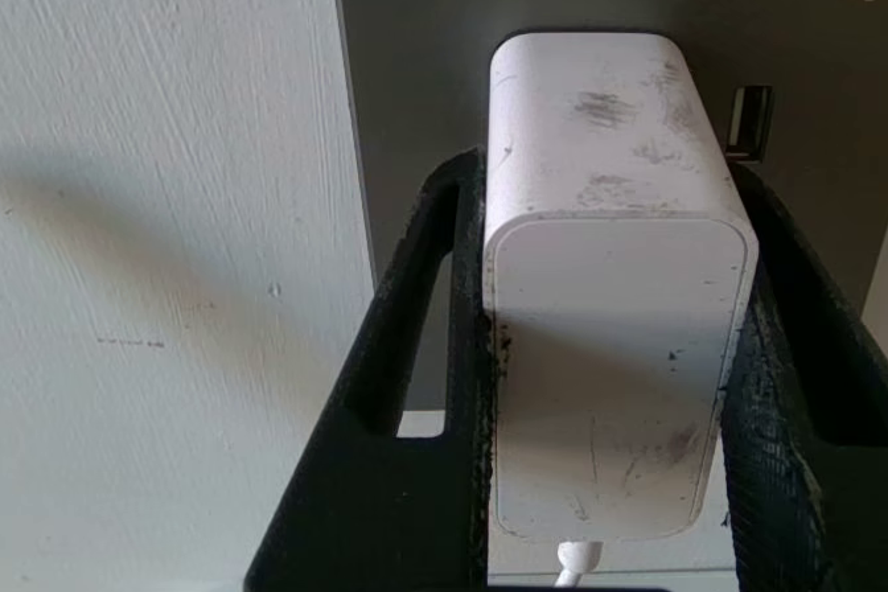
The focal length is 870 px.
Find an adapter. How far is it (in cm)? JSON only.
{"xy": [613, 263], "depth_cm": 9.4}
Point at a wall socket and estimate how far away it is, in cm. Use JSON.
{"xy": [838, 89], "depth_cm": 12.8}
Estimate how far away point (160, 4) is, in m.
0.13
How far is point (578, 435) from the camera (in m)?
0.11
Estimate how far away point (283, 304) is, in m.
0.16
